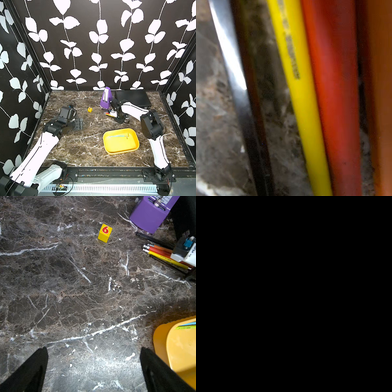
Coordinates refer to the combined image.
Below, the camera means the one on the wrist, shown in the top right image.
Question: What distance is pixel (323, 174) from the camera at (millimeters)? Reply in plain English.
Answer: The z-distance from the camera to pixel (323, 174) is 77mm.

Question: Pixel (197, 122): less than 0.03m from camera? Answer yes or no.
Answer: No

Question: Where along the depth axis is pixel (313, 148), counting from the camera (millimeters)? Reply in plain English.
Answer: Seen from the camera, pixel (313, 148) lies at a depth of 70mm.

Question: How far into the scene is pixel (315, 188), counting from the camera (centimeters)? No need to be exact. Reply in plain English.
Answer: Pixel (315, 188) appears at a camera distance of 8cm.

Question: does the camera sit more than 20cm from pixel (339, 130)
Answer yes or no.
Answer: No

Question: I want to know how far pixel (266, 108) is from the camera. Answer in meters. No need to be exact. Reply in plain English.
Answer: Seen from the camera, pixel (266, 108) lies at a depth of 0.07m.

